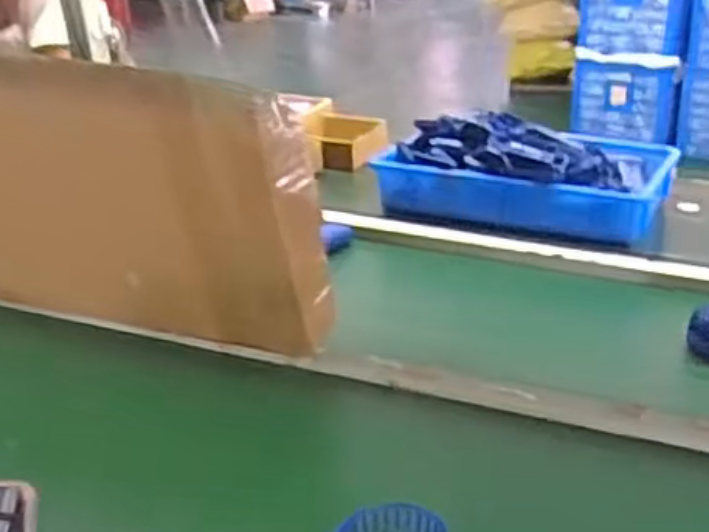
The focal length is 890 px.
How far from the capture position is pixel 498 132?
1.303m

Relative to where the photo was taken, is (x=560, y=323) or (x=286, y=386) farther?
(x=560, y=323)

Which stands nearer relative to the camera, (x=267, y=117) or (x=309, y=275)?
(x=267, y=117)

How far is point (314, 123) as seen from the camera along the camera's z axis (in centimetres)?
166.0

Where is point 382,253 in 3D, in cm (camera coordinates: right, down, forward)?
(5.5, -2.0, 157.6)

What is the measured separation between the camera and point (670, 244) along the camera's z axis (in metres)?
1.369

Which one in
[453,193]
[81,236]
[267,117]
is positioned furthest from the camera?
[453,193]

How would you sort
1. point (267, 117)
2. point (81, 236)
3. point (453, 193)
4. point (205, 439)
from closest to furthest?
1. point (267, 117)
2. point (205, 439)
3. point (81, 236)
4. point (453, 193)

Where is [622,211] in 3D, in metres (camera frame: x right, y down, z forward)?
(0.370, -0.076, 1.192)

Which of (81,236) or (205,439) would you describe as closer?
(205,439)

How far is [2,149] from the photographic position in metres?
0.978

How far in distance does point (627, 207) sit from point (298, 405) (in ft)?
1.791

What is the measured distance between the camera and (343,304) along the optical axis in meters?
1.608

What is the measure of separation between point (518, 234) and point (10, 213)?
0.655 metres

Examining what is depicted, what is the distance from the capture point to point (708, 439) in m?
0.800

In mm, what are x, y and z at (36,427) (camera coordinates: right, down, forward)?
(-299, 159, 910)

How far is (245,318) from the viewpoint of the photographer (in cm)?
97.5

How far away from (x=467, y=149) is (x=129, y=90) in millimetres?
562

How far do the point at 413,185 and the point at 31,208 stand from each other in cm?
52.6

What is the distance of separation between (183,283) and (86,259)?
4.91 inches

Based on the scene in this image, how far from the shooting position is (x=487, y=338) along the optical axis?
5.025ft

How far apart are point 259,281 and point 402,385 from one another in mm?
178

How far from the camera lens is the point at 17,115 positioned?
3.086 feet
